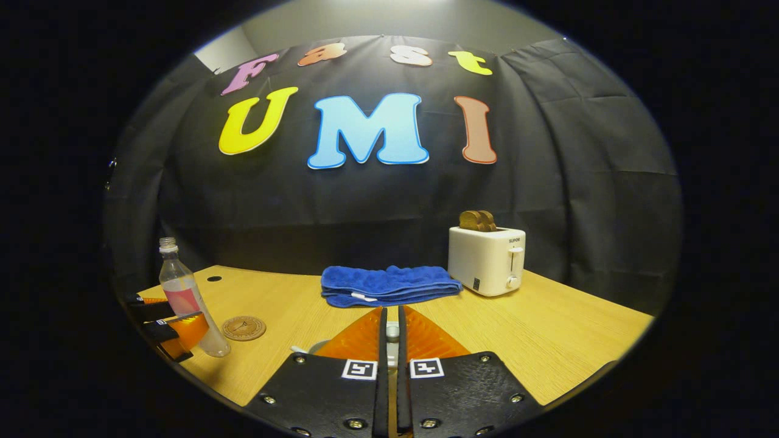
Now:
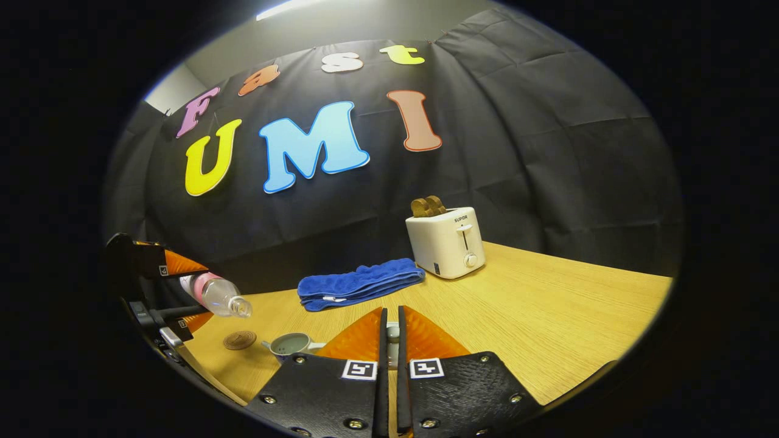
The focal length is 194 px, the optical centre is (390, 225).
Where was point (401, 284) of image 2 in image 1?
[437, 293]
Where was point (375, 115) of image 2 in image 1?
[439, 115]
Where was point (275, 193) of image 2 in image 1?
[320, 170]
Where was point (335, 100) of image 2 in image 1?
[400, 91]
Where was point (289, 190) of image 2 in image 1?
[336, 170]
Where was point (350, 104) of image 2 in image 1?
[417, 99]
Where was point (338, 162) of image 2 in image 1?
[395, 153]
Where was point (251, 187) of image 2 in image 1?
[293, 158]
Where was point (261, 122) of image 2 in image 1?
[319, 95]
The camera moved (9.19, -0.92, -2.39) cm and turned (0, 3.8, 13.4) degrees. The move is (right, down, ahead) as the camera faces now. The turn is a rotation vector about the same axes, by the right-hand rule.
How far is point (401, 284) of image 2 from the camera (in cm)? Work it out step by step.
Same point in image 1: (437, 293)
Lens distortion: too large to triangulate
Depth ~ 45.1 cm
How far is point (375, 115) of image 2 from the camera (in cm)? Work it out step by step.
Same point in image 1: (439, 115)
Lens distortion: too large to triangulate
Depth ~ 64.0 cm
